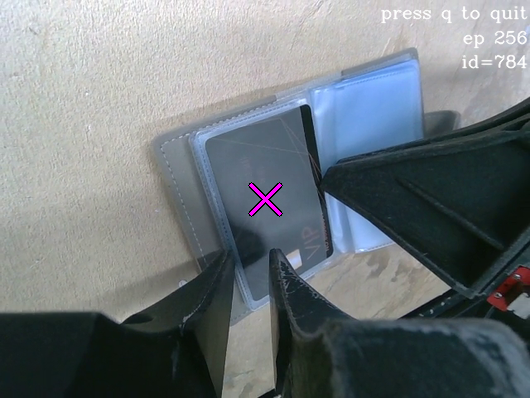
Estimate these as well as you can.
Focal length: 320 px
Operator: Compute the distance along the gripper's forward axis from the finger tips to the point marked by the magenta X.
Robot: 0.9 in
